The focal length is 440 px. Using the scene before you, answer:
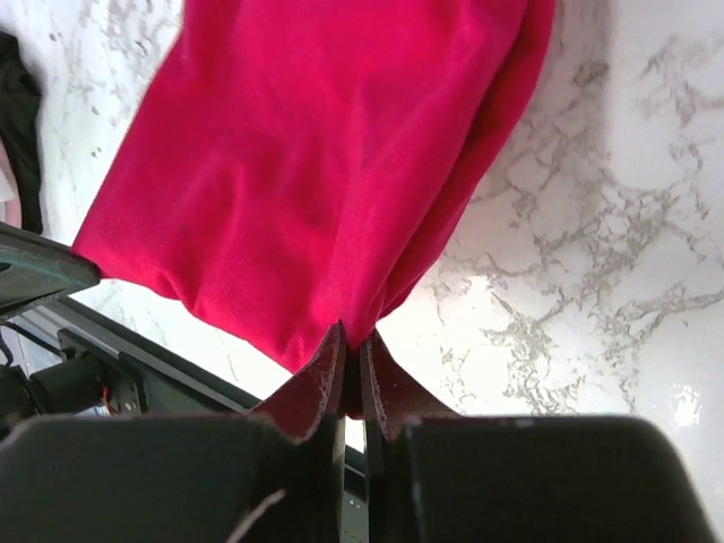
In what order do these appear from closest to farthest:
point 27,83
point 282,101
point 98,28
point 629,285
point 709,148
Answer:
point 709,148, point 629,285, point 282,101, point 98,28, point 27,83

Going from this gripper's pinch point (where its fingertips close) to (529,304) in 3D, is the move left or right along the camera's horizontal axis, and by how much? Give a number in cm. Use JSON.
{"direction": "right", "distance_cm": 7.9}

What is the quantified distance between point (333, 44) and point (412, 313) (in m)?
0.137

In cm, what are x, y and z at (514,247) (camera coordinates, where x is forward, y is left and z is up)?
(19.8, -6.9, 1.1)

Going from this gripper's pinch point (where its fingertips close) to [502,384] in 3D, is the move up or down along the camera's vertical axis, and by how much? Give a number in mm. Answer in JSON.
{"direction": "down", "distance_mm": 35}

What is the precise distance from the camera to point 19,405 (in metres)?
0.439

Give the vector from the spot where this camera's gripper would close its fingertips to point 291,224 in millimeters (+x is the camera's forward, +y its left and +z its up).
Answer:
(37, 27, 41)

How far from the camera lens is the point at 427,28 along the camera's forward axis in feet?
0.560

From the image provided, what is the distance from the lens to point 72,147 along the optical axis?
0.433 meters

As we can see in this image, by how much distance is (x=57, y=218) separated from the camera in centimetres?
50.3

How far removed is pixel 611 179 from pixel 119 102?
368 millimetres

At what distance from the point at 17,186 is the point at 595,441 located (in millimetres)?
620

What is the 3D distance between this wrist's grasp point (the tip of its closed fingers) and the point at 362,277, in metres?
0.022

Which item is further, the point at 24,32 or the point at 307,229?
the point at 24,32

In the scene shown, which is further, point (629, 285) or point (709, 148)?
point (629, 285)

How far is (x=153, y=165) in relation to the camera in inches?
8.21

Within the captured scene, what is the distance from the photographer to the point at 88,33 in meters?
0.362

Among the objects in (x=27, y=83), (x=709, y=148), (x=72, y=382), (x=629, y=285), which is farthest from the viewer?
(x=72, y=382)

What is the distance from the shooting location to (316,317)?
169 mm

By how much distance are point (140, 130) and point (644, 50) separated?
214 mm

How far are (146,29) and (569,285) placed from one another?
329 mm

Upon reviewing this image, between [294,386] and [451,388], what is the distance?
0.536ft

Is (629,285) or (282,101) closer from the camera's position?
(629,285)

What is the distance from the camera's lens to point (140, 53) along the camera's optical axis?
327 mm

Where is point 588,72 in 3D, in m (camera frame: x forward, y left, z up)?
(0.164, -0.086, 0.075)

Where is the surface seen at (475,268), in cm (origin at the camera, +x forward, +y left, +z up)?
(21.2, -5.6, 0.2)

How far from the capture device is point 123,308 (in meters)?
0.460
